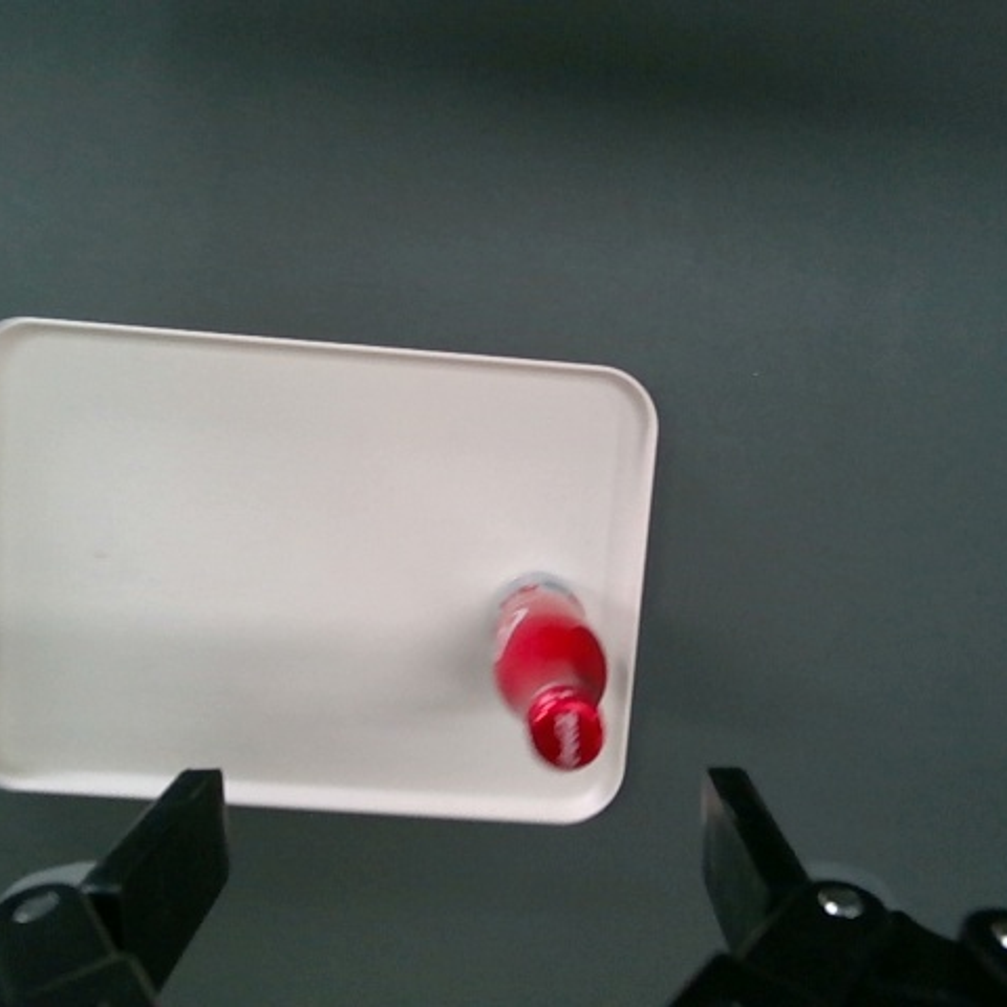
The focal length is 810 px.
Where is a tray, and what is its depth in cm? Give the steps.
Position in the image: (248, 546)
Edges: (276, 806), (315, 342)
Apparent size = √((315 − 276)² + (806 − 342)²) = 466 px
Actual size ≈ 26.5 cm
Depth = focal length × actual size / apparent size = 810 × 26.5 / 466 = 46.1 cm
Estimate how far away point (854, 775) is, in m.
0.485
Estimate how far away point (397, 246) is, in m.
0.445
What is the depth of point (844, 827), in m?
0.487
